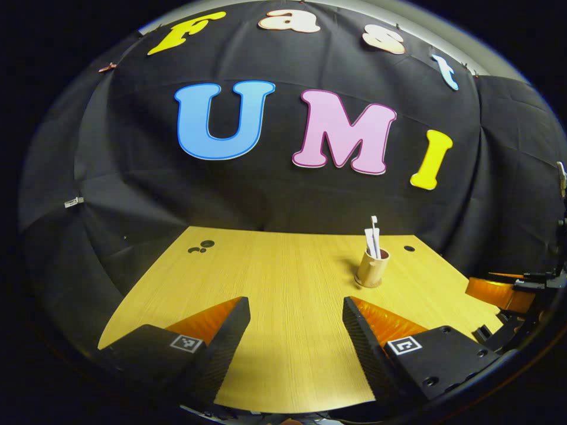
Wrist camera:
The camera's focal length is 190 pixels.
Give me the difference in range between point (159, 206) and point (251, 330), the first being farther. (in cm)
28.0
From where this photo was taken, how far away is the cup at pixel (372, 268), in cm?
42.2
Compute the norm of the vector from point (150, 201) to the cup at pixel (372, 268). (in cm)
74.6
